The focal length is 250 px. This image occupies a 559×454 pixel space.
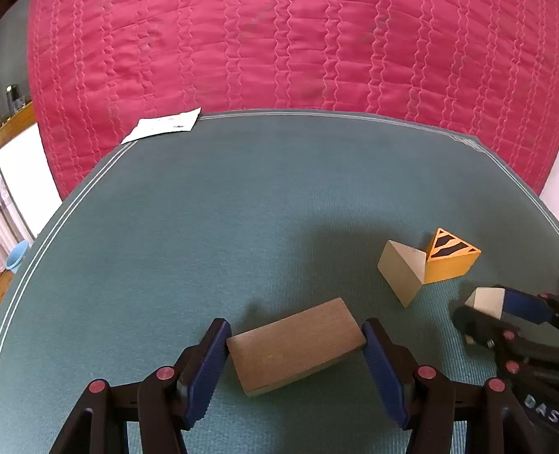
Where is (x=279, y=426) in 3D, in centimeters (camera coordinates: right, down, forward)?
(-0.2, 9.7, 9.6)

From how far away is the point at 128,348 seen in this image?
4.94 inches

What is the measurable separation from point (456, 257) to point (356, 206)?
0.335 feet

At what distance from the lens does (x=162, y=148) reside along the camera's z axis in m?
0.334

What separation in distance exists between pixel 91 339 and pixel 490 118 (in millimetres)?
778

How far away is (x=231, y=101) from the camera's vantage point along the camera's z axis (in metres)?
0.455

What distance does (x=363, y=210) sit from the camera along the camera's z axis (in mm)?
217

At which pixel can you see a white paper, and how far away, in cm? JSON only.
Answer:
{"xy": [164, 124], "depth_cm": 40.6}

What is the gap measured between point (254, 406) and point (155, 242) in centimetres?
15.1

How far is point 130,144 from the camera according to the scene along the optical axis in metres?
0.371

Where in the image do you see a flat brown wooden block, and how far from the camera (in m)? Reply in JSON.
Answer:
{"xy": [297, 345], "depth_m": 0.100}

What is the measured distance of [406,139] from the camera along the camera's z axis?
13.84 inches

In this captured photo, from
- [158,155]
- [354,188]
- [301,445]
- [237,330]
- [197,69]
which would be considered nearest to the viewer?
[301,445]

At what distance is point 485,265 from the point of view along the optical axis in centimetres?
16.6

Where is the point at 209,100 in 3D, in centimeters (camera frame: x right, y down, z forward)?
(-14.4, -25.5, 45.4)

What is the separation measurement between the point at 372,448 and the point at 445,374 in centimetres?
6.4

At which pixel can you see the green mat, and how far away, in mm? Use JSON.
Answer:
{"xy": [214, 221], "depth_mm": 213}

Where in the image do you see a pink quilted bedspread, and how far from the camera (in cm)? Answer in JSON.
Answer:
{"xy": [297, 40], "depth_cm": 38.0}

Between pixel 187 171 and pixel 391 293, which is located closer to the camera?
pixel 391 293

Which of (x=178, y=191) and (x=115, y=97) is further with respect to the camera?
(x=115, y=97)

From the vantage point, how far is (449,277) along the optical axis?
0.156 m
